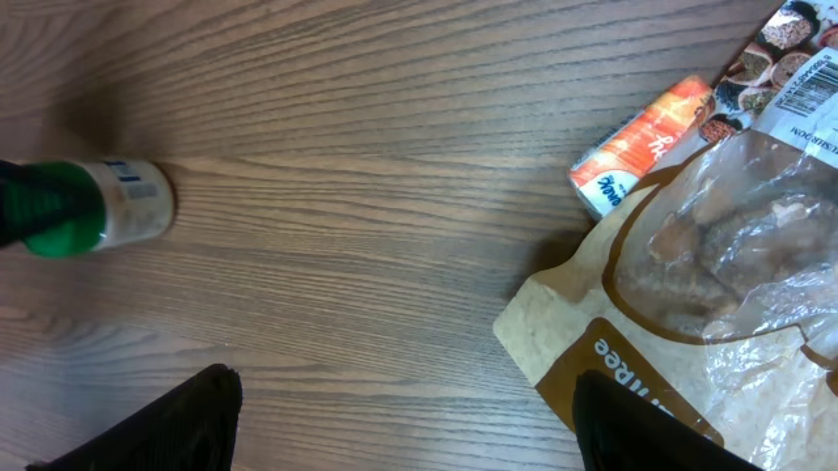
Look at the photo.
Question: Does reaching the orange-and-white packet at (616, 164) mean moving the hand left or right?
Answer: right

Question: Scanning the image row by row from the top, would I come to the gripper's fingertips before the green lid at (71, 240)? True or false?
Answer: False.

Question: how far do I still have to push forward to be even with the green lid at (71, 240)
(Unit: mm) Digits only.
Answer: 175

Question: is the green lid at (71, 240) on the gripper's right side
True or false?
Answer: False.

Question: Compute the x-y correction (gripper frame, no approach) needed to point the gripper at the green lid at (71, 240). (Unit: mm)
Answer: left by 226, down by 47

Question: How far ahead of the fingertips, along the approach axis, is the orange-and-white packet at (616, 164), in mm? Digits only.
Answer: 145

